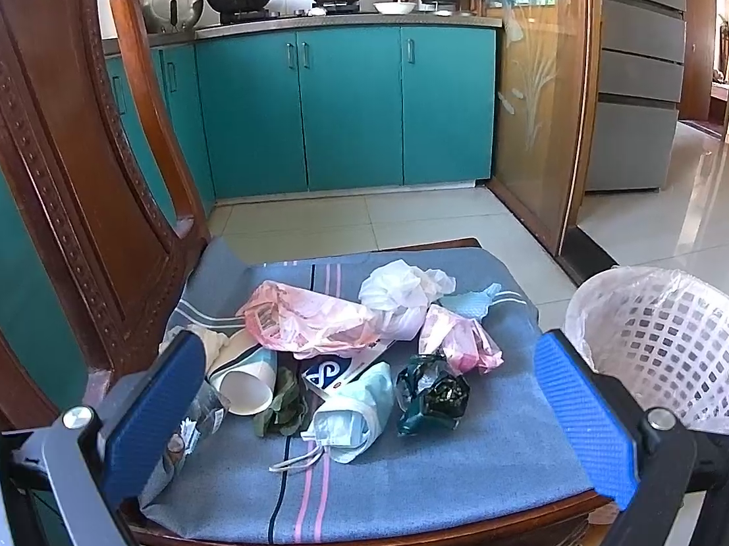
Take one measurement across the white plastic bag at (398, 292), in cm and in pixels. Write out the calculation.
Actual span: about 6.7 cm
Opposite edges: (373, 271), (425, 315)
Span in pixels = sqrt((425 - 373)^2 + (315 - 271)^2) = 68 px
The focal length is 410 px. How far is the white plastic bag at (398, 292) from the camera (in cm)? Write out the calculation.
Depth = focal length * actual span / span in pixels = 410 * 6.7 / 68 = 40.4 cm
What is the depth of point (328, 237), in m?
1.524
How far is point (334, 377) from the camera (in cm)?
35.8
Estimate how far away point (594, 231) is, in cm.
148.9
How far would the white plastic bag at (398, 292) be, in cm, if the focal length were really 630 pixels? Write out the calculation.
Depth = focal length * actual span / span in pixels = 630 * 6.7 / 68 = 62.1 cm
